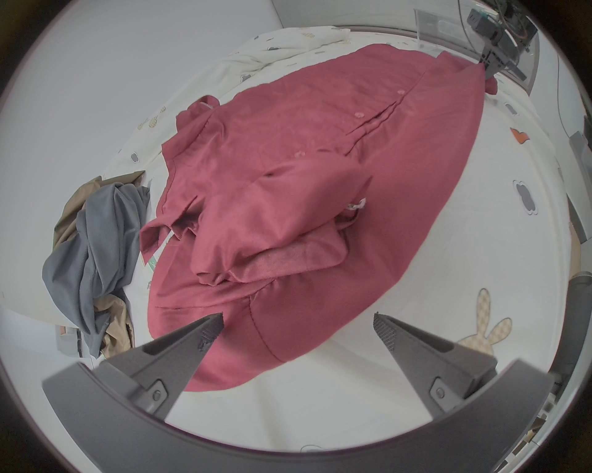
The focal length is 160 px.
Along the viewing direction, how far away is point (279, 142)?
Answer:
The camera is 0.184 m from point (279, 142).
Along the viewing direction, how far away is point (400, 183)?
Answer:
The camera is 0.113 m from point (400, 183).
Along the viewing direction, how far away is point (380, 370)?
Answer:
The camera is 0.081 m from point (380, 370).
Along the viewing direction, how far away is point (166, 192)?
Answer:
The camera is 0.231 m from point (166, 192).
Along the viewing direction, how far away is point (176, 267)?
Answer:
The camera is 0.120 m from point (176, 267).
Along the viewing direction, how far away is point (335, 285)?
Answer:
The camera is 0.100 m from point (335, 285).
